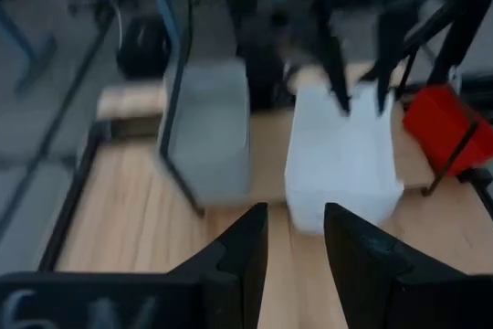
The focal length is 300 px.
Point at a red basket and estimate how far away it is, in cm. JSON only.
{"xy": [437, 122], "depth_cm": 48.4}
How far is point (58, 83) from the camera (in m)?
2.250
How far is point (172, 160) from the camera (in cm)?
38.8
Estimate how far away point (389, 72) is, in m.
0.228
